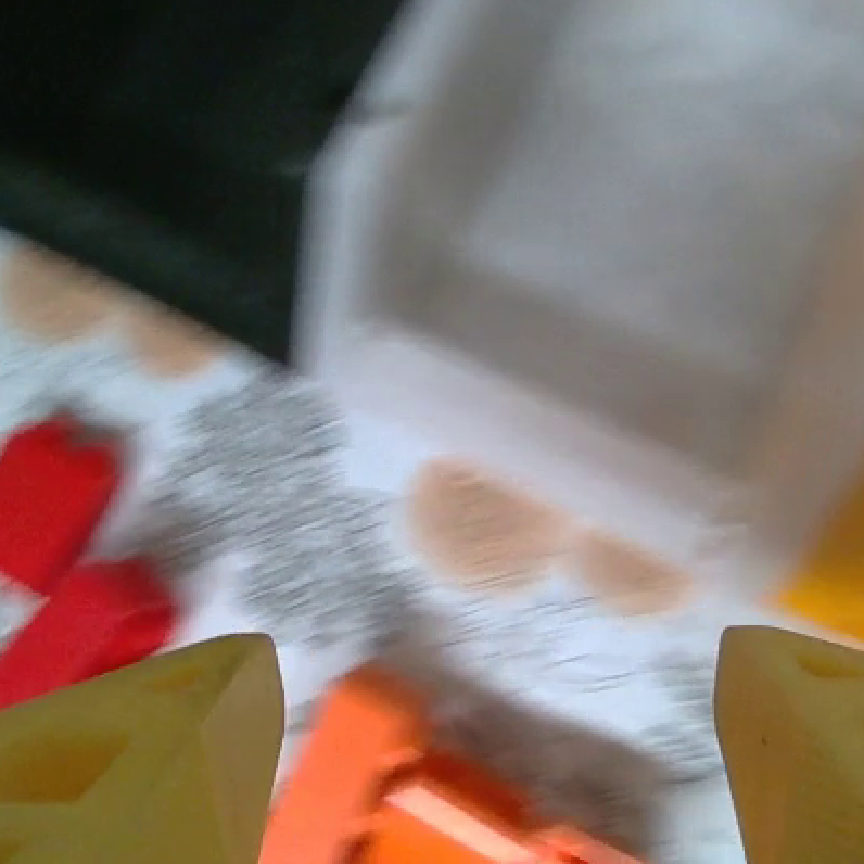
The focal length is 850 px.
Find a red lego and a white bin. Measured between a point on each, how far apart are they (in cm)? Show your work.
Red lego: at (33, 515), depth ~ 22.4 cm
White bin: at (693, 96), depth ~ 25.1 cm
Gap in the image plane ~ 21.8 cm
Depth gap = 25.1 - 22.4 = 2.7 cm
Total distance = sqrt(gap in the image plane**2 + depth gap**2) = sqrt(21.8**2 + 2.7**2) = 22.0 cm
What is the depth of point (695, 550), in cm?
19.2
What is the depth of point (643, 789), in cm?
21.3
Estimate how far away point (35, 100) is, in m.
0.234
